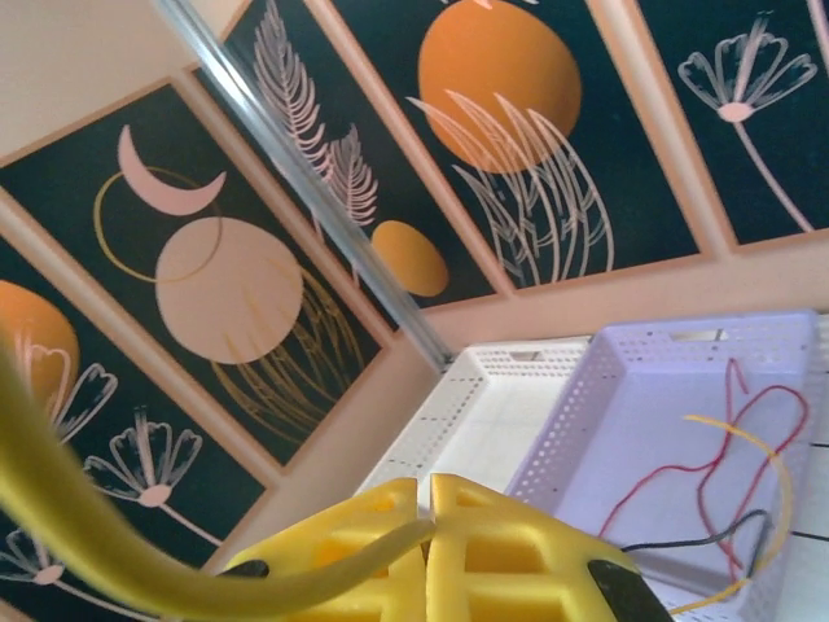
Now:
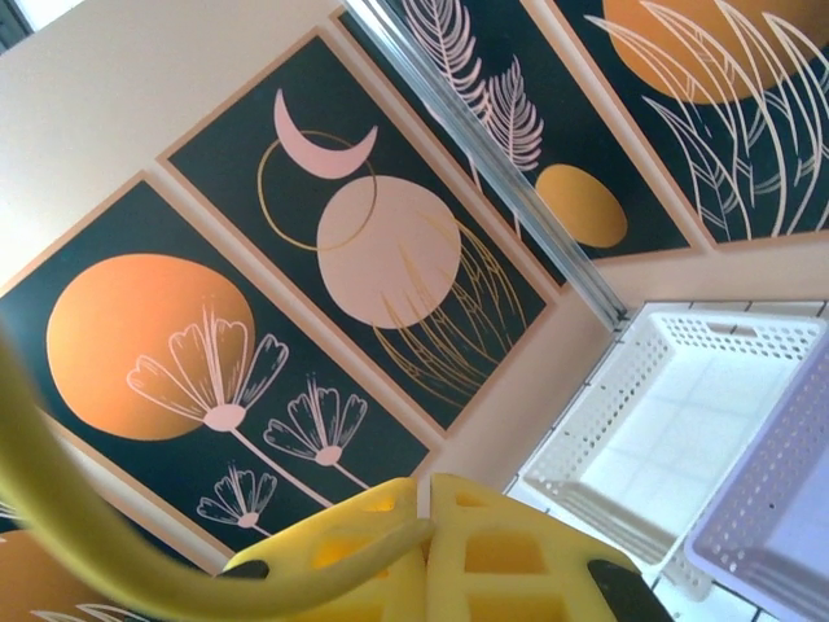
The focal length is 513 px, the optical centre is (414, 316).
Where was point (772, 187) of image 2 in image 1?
[548, 241]
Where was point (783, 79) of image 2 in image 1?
[545, 158]
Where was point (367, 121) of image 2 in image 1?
[215, 166]
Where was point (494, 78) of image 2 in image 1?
[335, 141]
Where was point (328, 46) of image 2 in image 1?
[179, 94]
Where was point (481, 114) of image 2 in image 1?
[323, 173]
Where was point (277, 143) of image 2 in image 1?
[120, 175]
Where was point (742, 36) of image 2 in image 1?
[517, 124]
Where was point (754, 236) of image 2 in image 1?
[541, 282]
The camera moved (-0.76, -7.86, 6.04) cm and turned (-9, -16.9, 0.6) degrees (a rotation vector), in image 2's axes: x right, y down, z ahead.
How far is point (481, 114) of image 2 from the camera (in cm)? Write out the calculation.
Match in image 1: (323, 173)
Lens distortion: small
Corrected for the turn = (323, 173) rotated by (9, 16.9, -0.6) degrees = (473, 83)
Disparity in y = 83 − 114 = -31 px
Pixels from centre = 83 − 316 = -233 px
Depth = (focal length × move down − pixels from centre × move ahead) / disparity = (513 × (-7.86) − (-233) × 6.04) / (-31) = (-4032.18 − (-1407.32)) / (-31) = -2624.86 / (-31) = 84.7 cm
